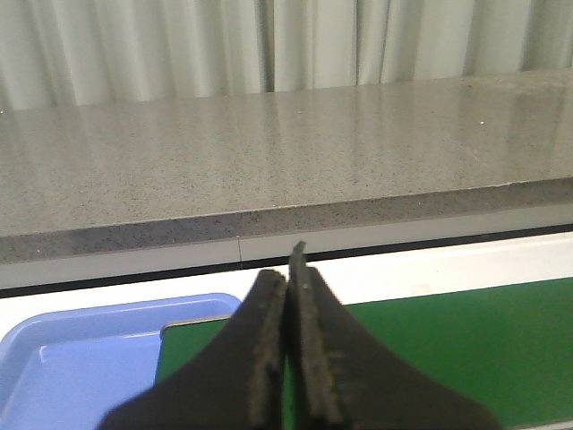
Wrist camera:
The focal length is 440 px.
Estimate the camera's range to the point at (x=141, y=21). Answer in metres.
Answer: 1.006
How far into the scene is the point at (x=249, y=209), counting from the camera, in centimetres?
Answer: 57.6
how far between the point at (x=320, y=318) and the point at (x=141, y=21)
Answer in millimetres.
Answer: 1066
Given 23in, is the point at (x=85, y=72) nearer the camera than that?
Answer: No.
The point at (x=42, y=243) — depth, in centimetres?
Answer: 55.1
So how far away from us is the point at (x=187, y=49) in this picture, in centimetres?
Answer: 105.0
